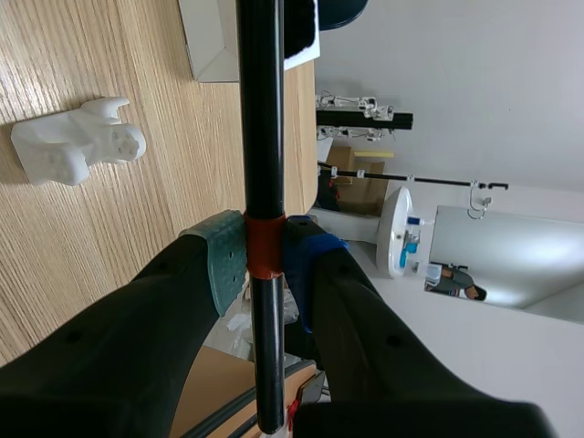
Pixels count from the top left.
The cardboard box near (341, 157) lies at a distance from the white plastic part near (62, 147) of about 2251 millimeters.
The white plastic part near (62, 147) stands 61 millimeters high.
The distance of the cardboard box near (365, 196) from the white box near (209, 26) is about 2227 millimeters.
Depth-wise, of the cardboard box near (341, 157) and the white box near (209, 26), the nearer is the white box.
